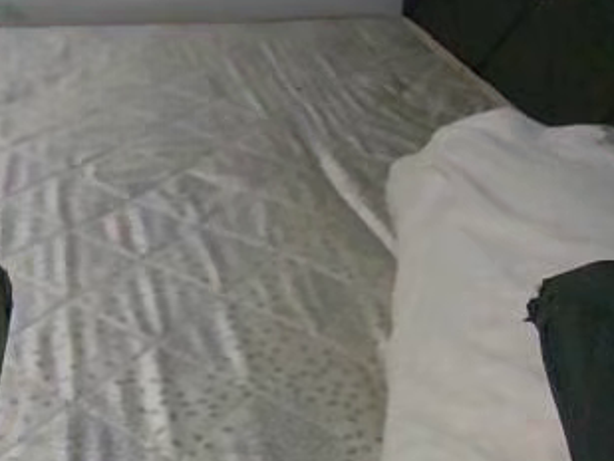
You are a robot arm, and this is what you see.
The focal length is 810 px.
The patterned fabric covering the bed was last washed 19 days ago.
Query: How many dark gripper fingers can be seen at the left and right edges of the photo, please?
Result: Two gripper fingers
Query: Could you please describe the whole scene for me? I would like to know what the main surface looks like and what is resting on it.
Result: The view looks across what appears to be a mattress or bed, covered in wrinkled fabric with a diamond pattern of lines and small speckles. Something soft and pillow-like rests on the right side, and there is a dark area in the upper right corner.
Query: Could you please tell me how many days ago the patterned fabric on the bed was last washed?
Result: 19 days ago
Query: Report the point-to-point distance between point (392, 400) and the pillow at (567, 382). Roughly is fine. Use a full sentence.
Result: Point (392, 400) and the pillow at (567, 382) are 47cm apart.
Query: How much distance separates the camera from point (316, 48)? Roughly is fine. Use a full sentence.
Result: The z-distance from the camera to point (316, 48) is 133cm.
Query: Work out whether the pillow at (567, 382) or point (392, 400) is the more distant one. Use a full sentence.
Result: Measured from the camera, the farther of the pillow at (567, 382) and point (392, 400) is point (392, 400).
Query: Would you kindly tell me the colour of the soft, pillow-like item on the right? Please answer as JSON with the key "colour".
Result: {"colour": "white"}
